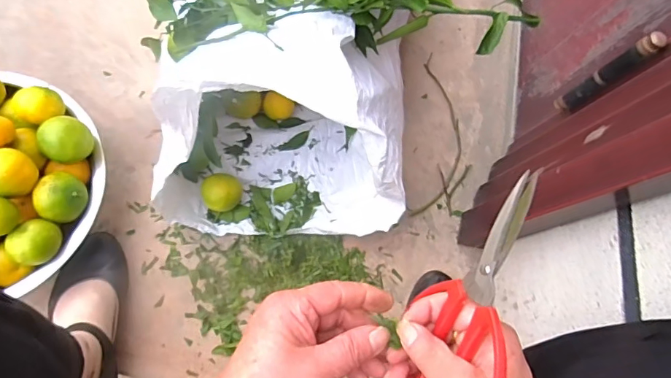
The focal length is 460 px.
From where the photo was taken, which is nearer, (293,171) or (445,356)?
(445,356)

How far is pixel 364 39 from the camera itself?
1.982ft

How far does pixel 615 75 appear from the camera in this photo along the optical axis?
1.906 feet

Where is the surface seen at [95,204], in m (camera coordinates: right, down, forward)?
(-0.330, 0.021, 0.614)

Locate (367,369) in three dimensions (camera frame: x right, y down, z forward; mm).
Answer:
(21, 123, 326)

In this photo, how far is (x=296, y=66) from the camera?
48.9 cm

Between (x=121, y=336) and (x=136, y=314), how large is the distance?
0.034 meters

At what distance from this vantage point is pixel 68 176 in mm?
591

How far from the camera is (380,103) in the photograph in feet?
1.868

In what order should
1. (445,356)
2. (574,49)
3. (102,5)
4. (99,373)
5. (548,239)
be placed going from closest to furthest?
(445,356), (99,373), (548,239), (574,49), (102,5)

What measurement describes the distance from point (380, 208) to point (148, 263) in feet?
1.168

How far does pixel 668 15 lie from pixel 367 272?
51.4cm

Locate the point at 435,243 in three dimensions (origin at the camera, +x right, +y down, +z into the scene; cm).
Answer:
(16.3, 8.8, 77.9)

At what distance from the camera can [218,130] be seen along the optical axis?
0.755 metres

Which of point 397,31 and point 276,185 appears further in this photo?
point 276,185

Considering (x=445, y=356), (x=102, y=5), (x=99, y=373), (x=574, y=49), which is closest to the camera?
(x=445, y=356)

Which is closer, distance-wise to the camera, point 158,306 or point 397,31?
point 397,31

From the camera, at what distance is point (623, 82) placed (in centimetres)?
56.9

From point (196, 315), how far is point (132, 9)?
0.555 metres

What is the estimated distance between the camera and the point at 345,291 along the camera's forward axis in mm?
314

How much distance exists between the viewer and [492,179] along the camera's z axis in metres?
0.803

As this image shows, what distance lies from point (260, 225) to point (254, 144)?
13.4 centimetres

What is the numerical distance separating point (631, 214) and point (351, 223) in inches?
13.83
